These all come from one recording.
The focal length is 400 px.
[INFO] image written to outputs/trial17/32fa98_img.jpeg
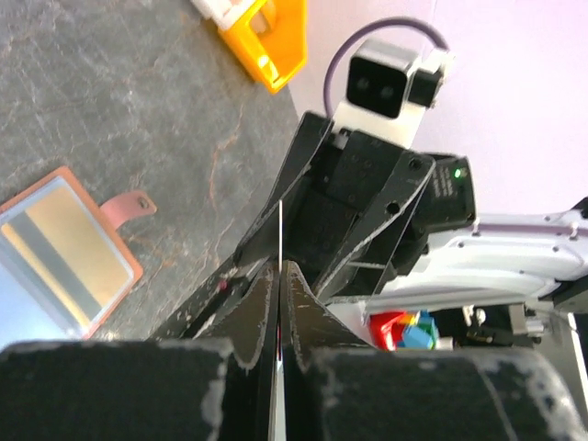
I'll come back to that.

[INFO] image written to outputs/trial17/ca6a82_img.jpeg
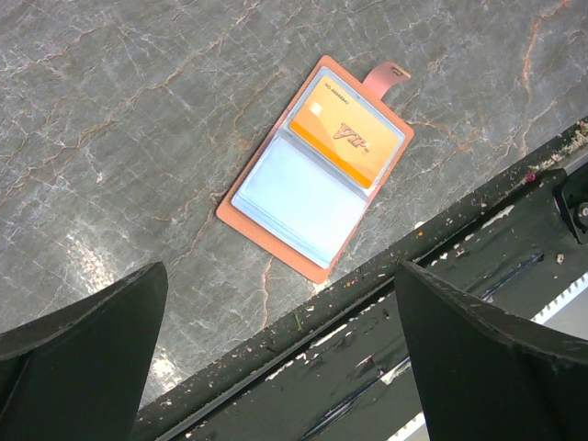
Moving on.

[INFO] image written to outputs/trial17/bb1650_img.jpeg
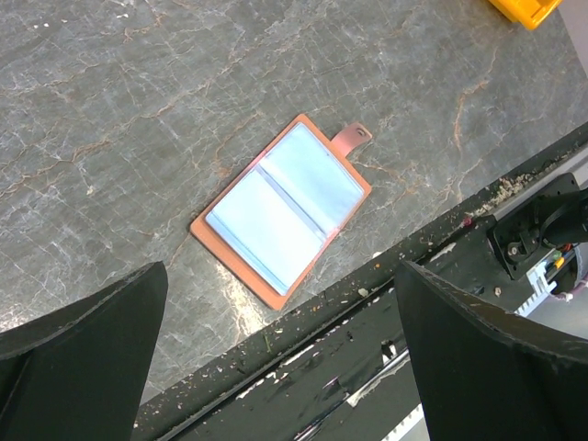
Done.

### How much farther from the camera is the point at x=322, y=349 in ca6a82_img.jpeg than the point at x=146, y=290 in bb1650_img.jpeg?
20.7 centimeters.

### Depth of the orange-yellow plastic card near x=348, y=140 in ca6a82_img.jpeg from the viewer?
32.6 centimeters.

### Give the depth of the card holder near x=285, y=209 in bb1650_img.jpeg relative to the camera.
35.3 centimeters.

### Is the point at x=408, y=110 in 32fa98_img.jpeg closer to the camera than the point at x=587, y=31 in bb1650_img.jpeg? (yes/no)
Yes.

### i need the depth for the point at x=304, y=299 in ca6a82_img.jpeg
32.8 centimeters.

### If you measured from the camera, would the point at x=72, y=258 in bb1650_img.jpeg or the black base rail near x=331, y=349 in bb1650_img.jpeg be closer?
The point at x=72, y=258 in bb1650_img.jpeg.

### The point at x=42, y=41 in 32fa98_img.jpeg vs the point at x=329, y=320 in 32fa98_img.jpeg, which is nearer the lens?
The point at x=329, y=320 in 32fa98_img.jpeg.

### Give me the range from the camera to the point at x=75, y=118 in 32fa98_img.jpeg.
29.9 centimeters.

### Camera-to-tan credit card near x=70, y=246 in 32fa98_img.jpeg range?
26.9 centimeters.

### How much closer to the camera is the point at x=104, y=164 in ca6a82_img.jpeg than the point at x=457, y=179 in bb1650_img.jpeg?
19.2 centimeters.

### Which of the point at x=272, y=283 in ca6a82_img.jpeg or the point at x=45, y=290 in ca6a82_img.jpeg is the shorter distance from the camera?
The point at x=45, y=290 in ca6a82_img.jpeg.

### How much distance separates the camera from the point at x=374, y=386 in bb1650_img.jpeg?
37.2 centimeters.

